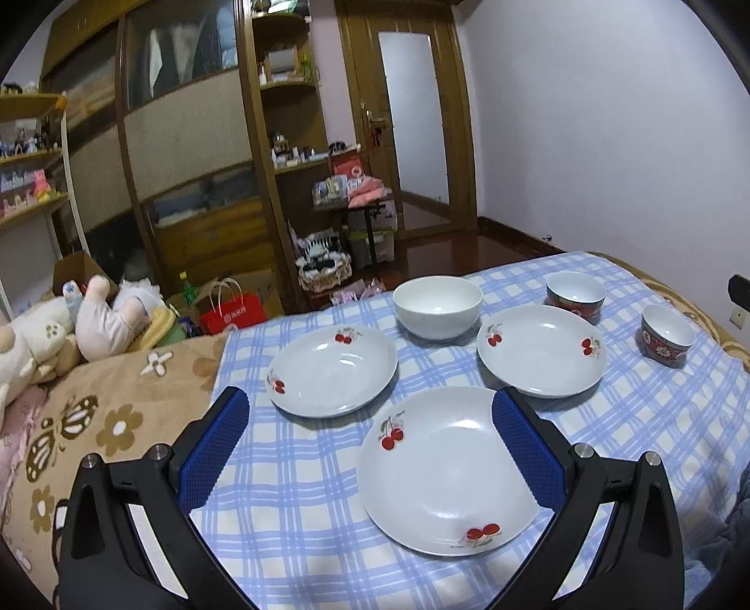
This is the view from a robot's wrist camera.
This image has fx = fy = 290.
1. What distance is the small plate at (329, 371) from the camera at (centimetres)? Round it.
Roughly 41 centimetres.
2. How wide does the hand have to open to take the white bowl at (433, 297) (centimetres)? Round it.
roughly 12 centimetres
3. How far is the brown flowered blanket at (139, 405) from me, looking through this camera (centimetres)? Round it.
Its depth is about 36 centimetres.
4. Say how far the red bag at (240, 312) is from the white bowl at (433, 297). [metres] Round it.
Approximately 0.76 metres.
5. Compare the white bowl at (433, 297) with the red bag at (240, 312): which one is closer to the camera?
Going with the white bowl.
